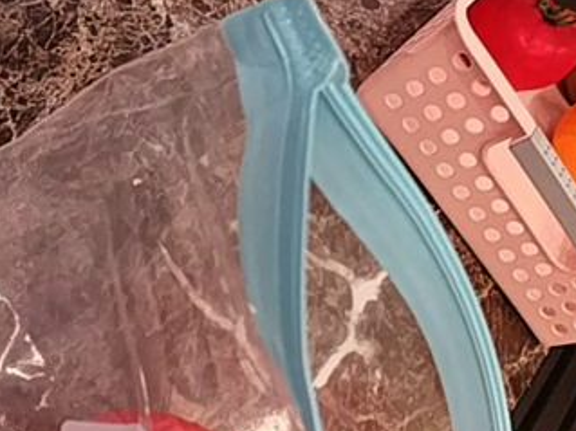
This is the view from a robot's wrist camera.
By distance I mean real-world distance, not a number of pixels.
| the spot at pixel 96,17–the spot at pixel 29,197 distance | 8.5cm. |
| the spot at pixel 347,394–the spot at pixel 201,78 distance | 15.1cm. |
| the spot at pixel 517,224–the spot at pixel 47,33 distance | 23.6cm. |
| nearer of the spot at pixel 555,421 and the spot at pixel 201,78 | The spot at pixel 201,78. |
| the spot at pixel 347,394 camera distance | 26.0cm. |
